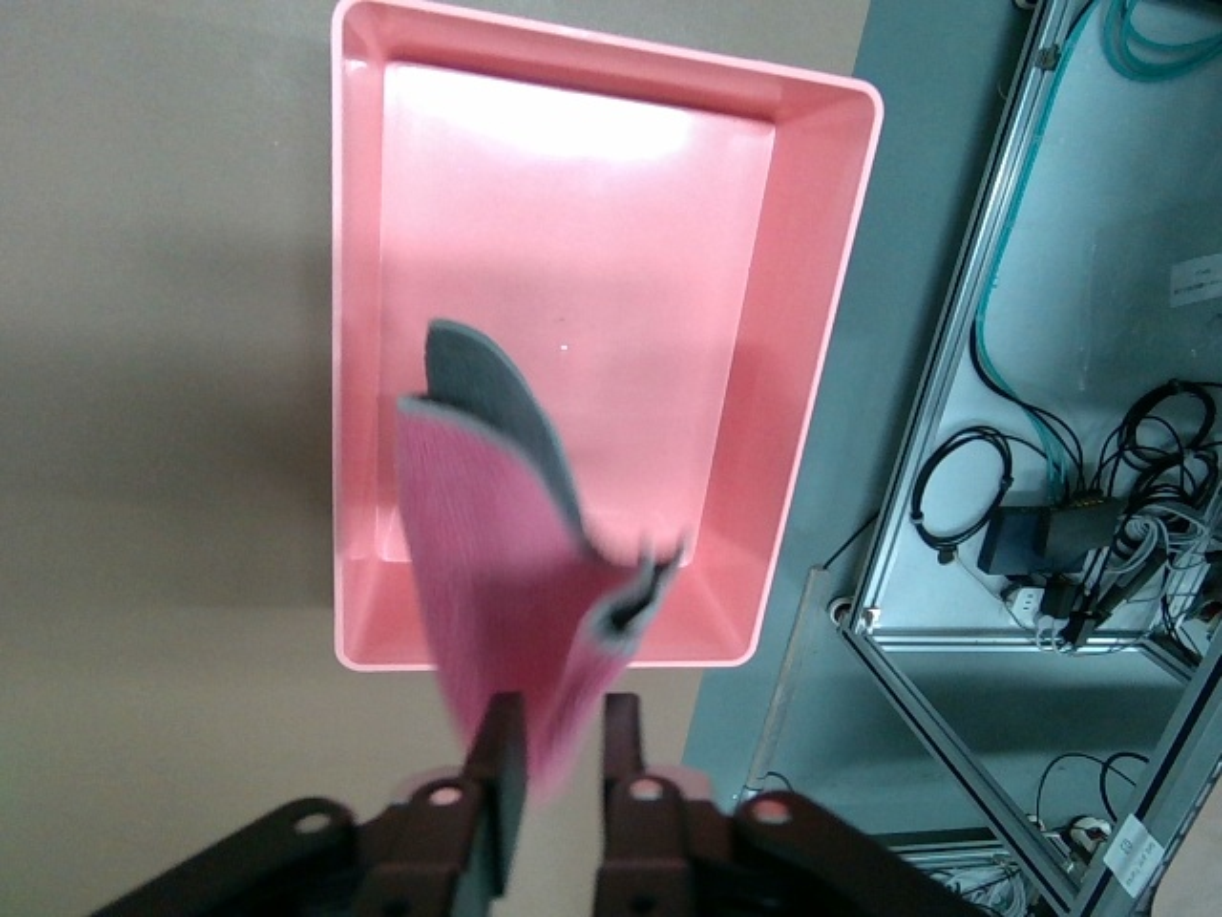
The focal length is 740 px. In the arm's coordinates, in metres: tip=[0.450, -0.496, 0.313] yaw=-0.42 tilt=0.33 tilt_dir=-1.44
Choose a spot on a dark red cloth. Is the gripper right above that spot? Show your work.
Dark red cloth: at (508, 572)
Going straight down, the gripper lands at: (537, 572)
Offset right in the picture ≈ -0.008 m
Offset up in the picture ≈ -0.001 m
Picture right, in the arm's axes = (cos(yaw), sin(yaw)) = (cos(-0.42), sin(-0.42)) = (0.913, -0.408)
Picture up, in the arm's axes = (-sin(yaw), cos(yaw)) = (0.408, 0.913)
Move = offset right × picture right + offset up × picture up = -0.008 × (0.913, -0.408) + (-0.001) × (0.408, 0.913) = (-0.008, 0.002) m
Goal = tip + move = (0.450, -0.496) + (-0.008, 0.002) = (0.442, -0.494) m
Distance to move = √((-0.008)² + 0.002²) = 0.008 m
Lined up (within 0.02 m)? 0.008 < 0.02, so yes
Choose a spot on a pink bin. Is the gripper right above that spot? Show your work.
Pink bin: at (802, 344)
Going straight down, the gripper lands at: (537, 572)
Offset right in the picture ≈ 0.160 m
Offset up in the picture ≈ 0.022 m
Picture right, in the arm's axes = (cos(yaw), sin(yaw)) = (cos(-0.42), sin(-0.42)) = (0.913, -0.408)
Picture up, in the arm's axes = (-sin(yaw), cos(yaw)) = (0.408, 0.913)
Move = offset right × picture right + offset up × picture up = 0.160 × (0.913, -0.408) + 0.022 × (0.408, 0.913) = (0.155, -0.045) m
Goal = tip + move = (0.450, -0.496) + (0.155, -0.045) = (0.605, -0.541) m
Distance to move = √(0.155² + (-0.045)²) = 0.161 m
Lined up (within 0.02 m)? 0.161 ≥ 0.02, so no
